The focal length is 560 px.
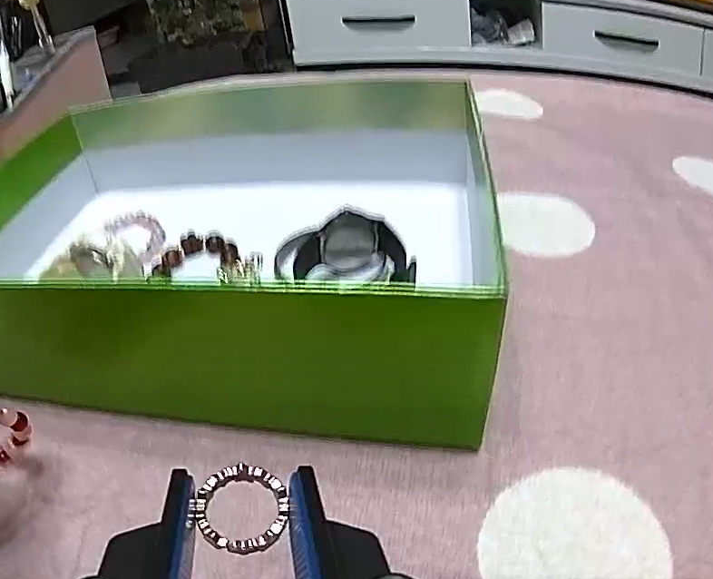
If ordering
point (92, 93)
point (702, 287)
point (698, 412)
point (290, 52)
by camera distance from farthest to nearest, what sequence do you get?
point (290, 52), point (92, 93), point (702, 287), point (698, 412)

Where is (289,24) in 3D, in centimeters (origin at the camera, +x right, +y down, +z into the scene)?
(-18.7, -89.5, 172.3)

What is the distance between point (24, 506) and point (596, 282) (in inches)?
11.36

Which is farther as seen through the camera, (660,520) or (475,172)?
(475,172)

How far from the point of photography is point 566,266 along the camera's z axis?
11.28 inches

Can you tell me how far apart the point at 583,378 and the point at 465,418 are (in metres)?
0.071

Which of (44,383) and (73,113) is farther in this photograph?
(73,113)

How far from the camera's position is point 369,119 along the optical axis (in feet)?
1.090

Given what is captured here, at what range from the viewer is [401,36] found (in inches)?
67.15

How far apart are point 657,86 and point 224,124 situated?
6.080 feet

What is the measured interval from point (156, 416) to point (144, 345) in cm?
4.4

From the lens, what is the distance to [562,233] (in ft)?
1.020

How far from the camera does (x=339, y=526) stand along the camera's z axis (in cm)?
9.8

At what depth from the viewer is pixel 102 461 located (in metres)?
0.201

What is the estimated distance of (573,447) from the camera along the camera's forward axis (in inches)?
7.79

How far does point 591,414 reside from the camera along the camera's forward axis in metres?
0.210

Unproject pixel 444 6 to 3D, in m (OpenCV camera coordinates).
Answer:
(0.315, -0.904, 1.624)
